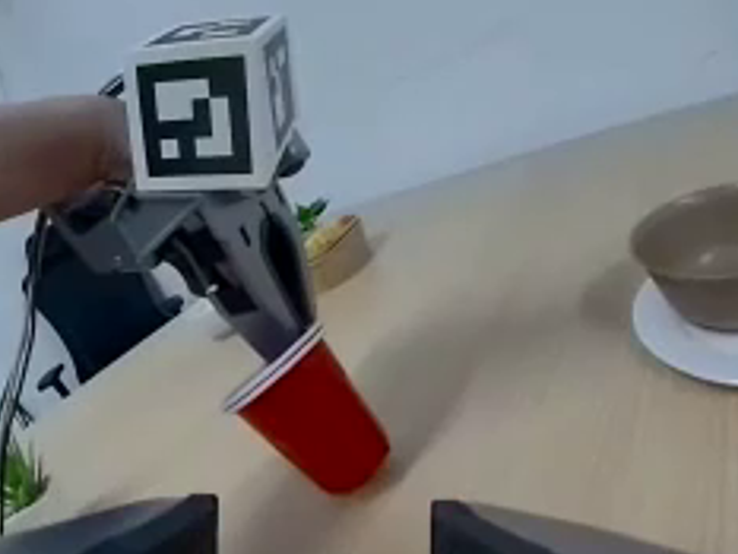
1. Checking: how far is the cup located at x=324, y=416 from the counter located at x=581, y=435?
The 3D distance between the cup and the counter comes to 0.133 m.
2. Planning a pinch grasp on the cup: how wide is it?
From the image, the width of the cup is estimated at 0.054 m.
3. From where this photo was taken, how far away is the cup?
The range from the camera to the cup is 0.247 m.
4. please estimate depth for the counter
The photo places the counter at a depth of 0.218 m.
